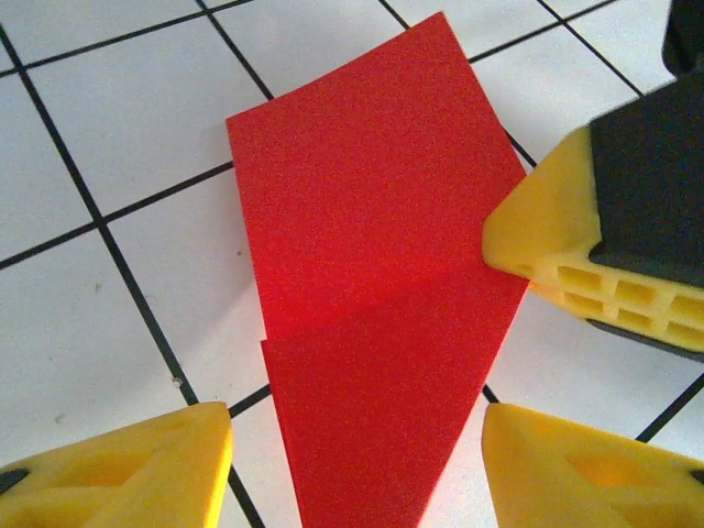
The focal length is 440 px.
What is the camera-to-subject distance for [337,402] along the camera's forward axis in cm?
11.3

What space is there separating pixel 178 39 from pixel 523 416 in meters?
0.250

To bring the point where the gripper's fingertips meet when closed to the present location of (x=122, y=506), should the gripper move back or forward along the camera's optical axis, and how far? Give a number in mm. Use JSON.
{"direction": "back", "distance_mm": 38}

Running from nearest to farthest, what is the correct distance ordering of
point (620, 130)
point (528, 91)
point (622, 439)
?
point (622, 439) → point (620, 130) → point (528, 91)

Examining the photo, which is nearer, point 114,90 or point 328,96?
point 328,96

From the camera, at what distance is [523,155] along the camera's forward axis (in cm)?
23.1

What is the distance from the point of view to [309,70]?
0.777 ft

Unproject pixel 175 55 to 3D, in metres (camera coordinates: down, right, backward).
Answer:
(-0.112, -0.093, -0.230)

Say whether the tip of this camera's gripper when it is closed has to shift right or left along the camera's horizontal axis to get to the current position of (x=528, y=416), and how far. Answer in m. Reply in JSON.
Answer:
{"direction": "right", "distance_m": 0.032}

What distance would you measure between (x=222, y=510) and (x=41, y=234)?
5.30 inches

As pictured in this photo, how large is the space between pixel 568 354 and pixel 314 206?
0.128 m

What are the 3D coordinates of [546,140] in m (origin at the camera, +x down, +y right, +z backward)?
(-0.069, 0.108, -0.238)

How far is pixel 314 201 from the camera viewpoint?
0.509 feet

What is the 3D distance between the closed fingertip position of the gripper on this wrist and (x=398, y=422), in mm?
17

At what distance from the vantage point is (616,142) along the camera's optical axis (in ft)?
0.316

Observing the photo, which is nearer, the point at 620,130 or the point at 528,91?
the point at 620,130

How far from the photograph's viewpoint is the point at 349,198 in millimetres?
150

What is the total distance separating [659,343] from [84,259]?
20.6 centimetres

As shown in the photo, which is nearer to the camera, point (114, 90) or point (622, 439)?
point (622, 439)

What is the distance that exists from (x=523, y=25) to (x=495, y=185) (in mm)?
201

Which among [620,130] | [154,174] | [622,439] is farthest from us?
[154,174]

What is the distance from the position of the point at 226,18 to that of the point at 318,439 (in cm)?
23.8

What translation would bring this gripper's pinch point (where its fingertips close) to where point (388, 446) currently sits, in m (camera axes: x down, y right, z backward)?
(0.009, 0.008, -0.011)

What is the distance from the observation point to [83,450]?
70 millimetres

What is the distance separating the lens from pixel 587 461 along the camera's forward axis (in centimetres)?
7.1

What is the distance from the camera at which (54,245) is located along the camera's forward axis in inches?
7.12

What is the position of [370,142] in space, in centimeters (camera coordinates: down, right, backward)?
(-4.5, 0.7, -15.8)
